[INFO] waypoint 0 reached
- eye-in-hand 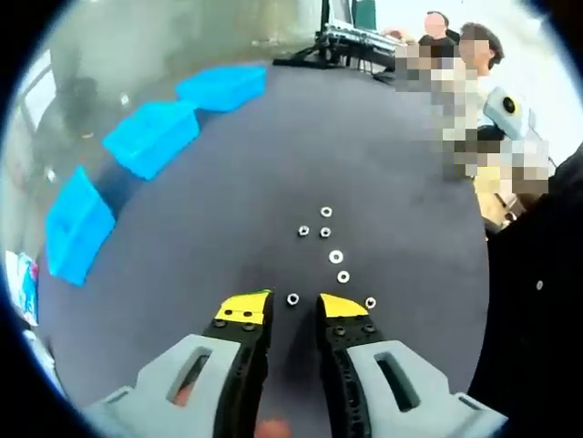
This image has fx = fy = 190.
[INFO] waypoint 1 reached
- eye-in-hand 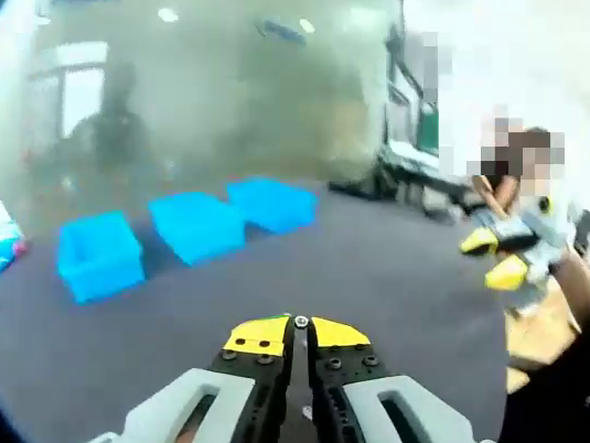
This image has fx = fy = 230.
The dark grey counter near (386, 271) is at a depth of 13.3 inches.
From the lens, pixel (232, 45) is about 18.9 inches away.
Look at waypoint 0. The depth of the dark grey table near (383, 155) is 8.8 inches.
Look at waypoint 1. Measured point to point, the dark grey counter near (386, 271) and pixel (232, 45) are 25.5 inches apart.
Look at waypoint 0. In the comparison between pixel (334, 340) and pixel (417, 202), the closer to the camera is pixel (334, 340).
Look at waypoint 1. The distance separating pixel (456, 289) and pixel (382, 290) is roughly 5.1 inches.
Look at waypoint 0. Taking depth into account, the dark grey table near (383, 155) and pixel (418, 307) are 7.2 inches apart.
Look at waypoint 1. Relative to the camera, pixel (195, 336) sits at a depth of 7.8 inches.
